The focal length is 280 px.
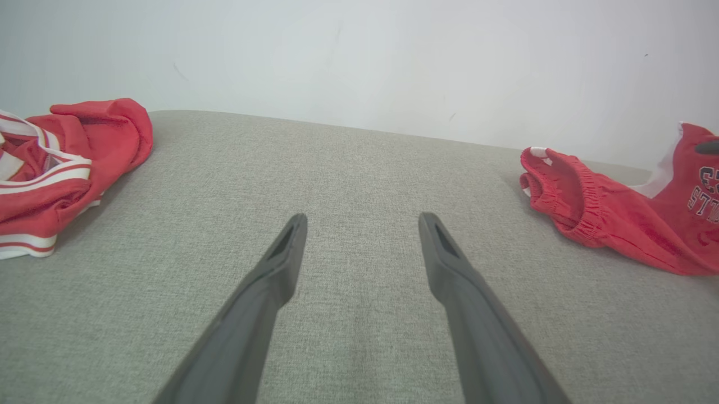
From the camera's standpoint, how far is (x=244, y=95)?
0.57m

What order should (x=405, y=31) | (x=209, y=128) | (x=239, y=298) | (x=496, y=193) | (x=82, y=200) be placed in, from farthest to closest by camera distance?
(x=405, y=31)
(x=209, y=128)
(x=496, y=193)
(x=82, y=200)
(x=239, y=298)

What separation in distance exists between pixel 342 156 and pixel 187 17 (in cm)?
45.1

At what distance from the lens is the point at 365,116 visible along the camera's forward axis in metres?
0.60

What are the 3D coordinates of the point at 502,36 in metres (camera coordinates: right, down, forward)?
(0.282, -0.353, 0.522)

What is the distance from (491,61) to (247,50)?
0.49m

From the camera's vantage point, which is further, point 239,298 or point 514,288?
point 514,288

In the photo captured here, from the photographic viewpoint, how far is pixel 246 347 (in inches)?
2.44

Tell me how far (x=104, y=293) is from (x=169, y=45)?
553 mm

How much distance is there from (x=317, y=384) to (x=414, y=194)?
0.19 metres

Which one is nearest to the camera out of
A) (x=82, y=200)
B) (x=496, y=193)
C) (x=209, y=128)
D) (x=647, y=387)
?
(x=647, y=387)

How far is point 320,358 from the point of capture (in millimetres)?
159

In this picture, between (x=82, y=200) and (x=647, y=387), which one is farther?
(x=82, y=200)

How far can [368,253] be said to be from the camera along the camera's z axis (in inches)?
8.48

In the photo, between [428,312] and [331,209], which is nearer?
[428,312]

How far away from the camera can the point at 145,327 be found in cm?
15.8

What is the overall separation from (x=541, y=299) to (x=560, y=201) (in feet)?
0.35

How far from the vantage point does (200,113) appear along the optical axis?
0.43 metres

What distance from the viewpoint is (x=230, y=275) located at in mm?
189

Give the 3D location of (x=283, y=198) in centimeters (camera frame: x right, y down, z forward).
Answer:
(-7.1, -1.4, 25.2)

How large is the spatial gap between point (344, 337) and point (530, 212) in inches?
9.47

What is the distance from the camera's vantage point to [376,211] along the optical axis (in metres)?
0.25

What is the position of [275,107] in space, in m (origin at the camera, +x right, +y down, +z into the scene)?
(-0.184, -0.232, 0.585)
